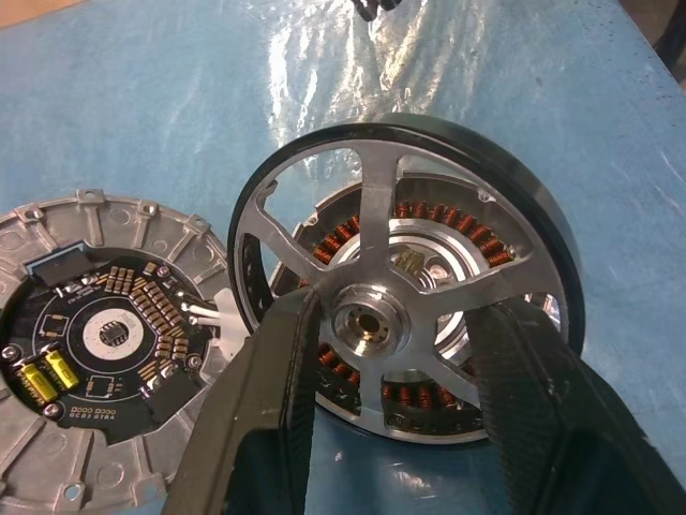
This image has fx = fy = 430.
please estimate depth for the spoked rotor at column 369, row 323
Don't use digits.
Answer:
ten centimetres
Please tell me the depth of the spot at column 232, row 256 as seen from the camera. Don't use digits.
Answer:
twelve centimetres
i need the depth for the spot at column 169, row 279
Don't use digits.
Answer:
fourteen centimetres
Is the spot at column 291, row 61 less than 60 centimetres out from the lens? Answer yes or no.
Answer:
yes
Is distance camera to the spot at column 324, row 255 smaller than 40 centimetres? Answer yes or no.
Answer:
yes
